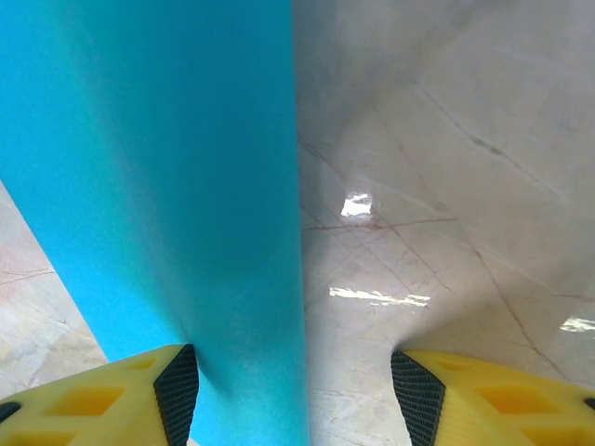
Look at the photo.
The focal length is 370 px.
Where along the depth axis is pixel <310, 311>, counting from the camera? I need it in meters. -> The camera is 0.089 meters from pixel <310, 311>.
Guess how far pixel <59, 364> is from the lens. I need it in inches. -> The depth is 6.7 inches.
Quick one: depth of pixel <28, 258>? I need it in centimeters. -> I'd say 11.8 centimeters.
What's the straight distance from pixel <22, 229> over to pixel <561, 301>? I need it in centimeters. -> Around 13.8 centimeters, point to point.
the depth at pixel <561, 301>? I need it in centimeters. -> Roughly 6.6 centimeters.
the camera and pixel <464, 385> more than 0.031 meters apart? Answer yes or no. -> yes
